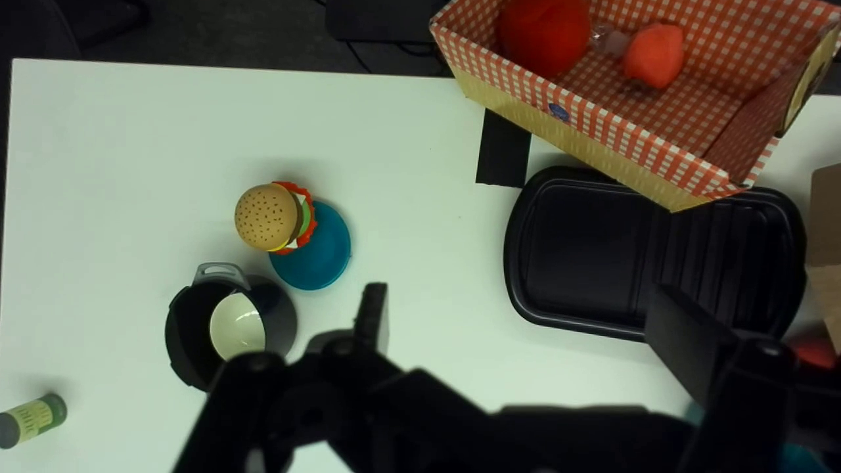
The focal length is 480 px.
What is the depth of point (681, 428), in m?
0.090
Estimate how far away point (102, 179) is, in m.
0.614
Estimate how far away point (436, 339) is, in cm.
52.9
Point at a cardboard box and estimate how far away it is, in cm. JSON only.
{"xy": [780, 37], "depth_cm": 38.1}
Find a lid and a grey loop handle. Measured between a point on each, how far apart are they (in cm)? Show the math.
Lid: at (596, 244), depth ≈ 48.1 cm
Grey loop handle: at (220, 271), depth ≈ 51.1 cm
Difference in the image plane ≈ 39.0 cm
Depth difference = 51.1 − 48.1 = 3.0 cm
Straight-line distance = √(difference in the image plane² + depth difference²) = √(39.0² + 3.0²) = 39.1 cm
